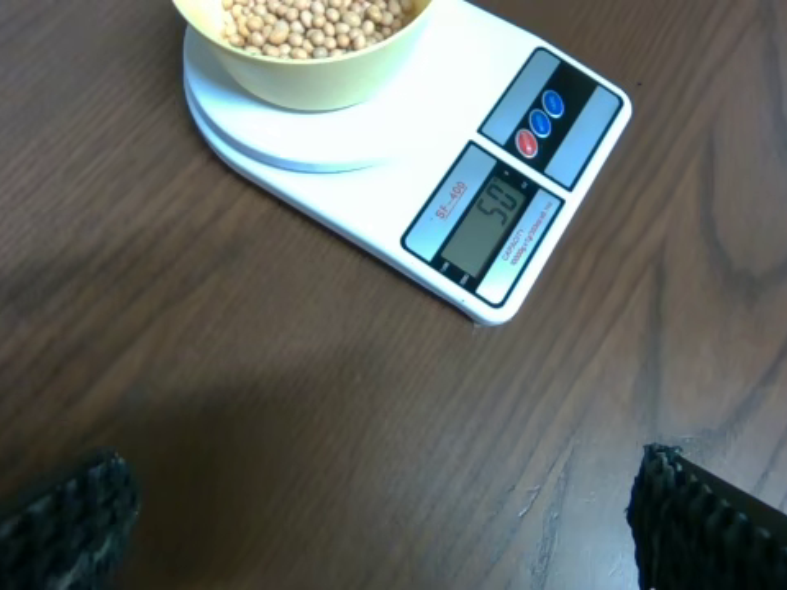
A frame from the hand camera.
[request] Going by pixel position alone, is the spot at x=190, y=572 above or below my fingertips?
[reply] below
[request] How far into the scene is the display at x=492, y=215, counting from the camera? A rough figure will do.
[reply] 0.25m
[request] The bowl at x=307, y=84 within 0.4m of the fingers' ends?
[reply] yes
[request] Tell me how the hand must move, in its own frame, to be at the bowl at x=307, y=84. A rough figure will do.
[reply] 0.03m left, 0.05m up, 0.16m forward
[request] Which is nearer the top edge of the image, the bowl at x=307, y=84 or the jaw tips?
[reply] the bowl at x=307, y=84
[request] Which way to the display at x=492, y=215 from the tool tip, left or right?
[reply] right
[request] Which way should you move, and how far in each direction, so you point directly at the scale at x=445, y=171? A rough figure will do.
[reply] 0.03m right, 0.01m up
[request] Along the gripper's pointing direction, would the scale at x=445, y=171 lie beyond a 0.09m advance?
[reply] yes
